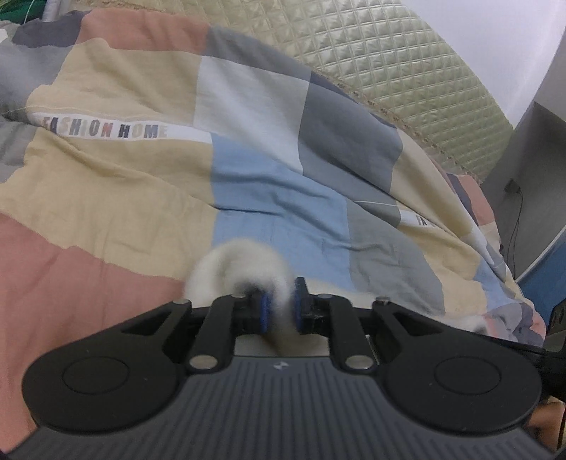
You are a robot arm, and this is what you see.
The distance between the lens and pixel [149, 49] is 306 mm.
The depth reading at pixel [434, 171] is 416 mm.
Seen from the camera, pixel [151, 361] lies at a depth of 56 mm.
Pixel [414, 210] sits 434 mm from the camera.
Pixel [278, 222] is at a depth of 308 mm.
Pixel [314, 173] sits 387 mm from the camera.
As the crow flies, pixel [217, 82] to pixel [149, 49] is 129 mm.
